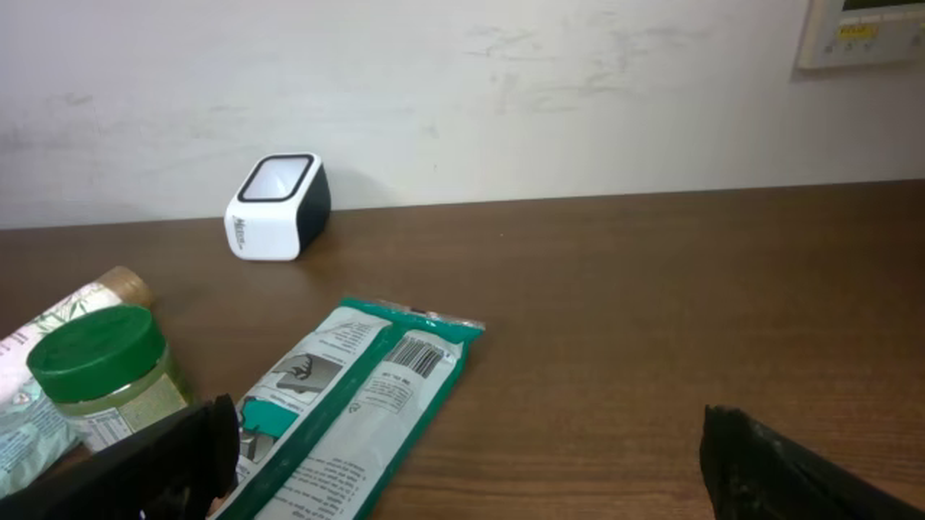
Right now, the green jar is 10.5 in from the gripper tips.
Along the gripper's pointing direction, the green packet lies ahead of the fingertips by 6.7 in.
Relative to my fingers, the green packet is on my left.
